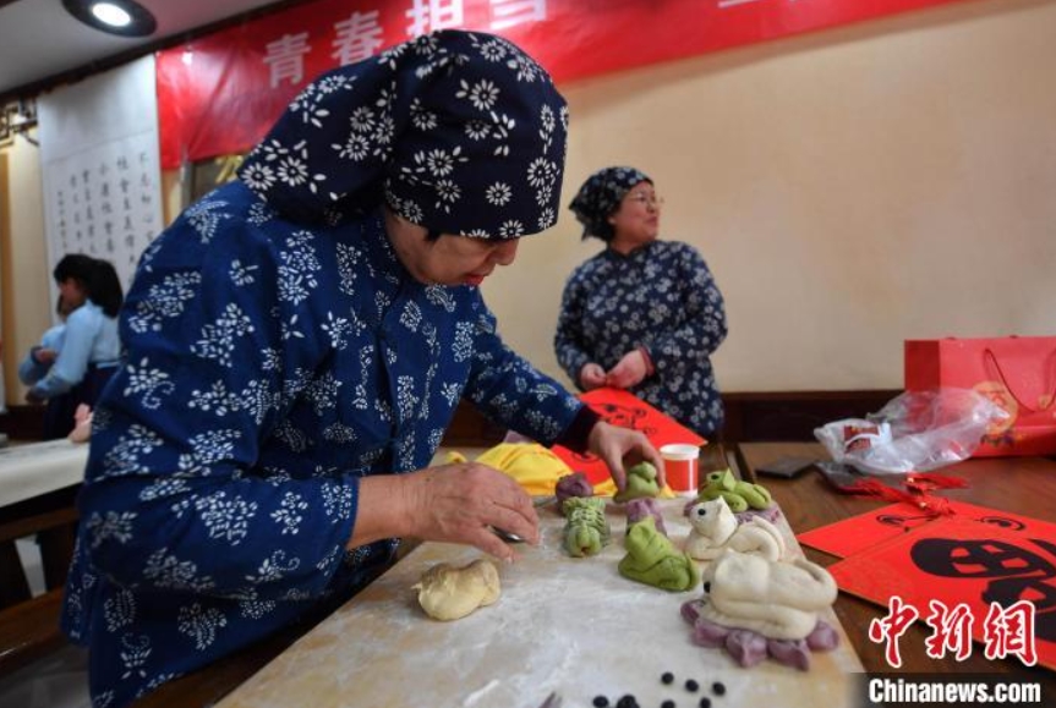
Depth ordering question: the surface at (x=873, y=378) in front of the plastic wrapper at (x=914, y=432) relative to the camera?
no
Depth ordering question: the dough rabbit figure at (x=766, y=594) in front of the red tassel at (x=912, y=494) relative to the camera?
yes
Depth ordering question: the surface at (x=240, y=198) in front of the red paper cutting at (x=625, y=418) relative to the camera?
yes
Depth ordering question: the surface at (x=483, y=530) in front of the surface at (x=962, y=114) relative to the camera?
yes
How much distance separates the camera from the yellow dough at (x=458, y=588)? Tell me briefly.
25.0 inches or so.
